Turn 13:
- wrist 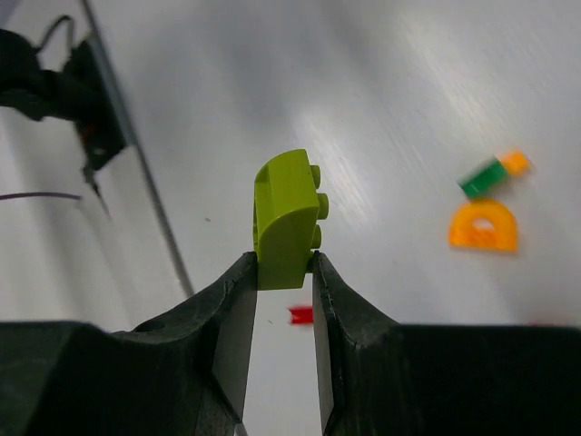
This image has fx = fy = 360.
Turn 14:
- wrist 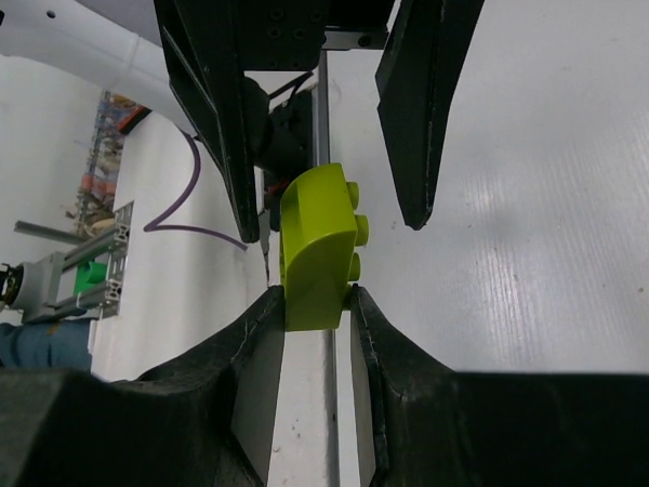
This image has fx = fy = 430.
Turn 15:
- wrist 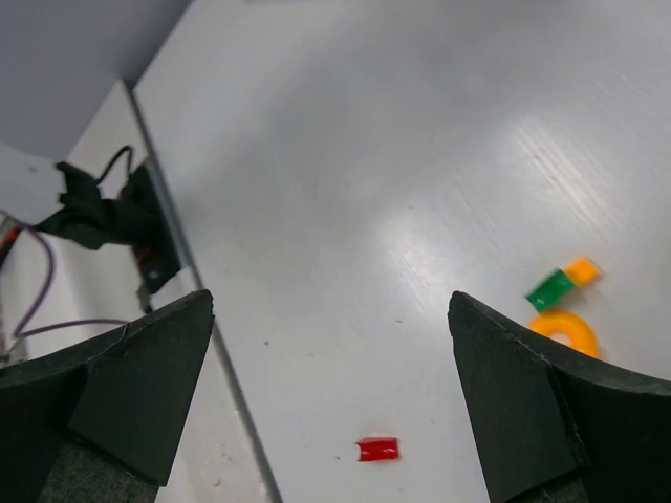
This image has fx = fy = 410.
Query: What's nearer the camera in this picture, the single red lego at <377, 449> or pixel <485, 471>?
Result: Pixel <485, 471>
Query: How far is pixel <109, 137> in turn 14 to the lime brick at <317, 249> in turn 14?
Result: ~2339 mm
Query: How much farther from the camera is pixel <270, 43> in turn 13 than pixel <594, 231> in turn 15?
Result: 90 mm
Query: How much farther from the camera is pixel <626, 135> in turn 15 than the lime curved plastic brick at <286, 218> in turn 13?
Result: 167 mm
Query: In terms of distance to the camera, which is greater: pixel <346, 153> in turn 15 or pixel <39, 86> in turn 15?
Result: Pixel <39, 86> in turn 15
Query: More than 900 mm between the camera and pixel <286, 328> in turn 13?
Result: No
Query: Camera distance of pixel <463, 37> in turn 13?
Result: ~288 mm
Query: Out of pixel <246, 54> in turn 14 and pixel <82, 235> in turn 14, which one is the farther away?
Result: Pixel <82, 235> in turn 14
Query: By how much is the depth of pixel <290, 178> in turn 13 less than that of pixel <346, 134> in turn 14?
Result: 408 mm
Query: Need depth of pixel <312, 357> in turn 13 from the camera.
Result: ~355 mm
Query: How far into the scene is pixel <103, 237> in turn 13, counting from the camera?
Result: ~531 mm
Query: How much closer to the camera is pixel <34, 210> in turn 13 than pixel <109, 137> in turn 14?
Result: 1498 mm
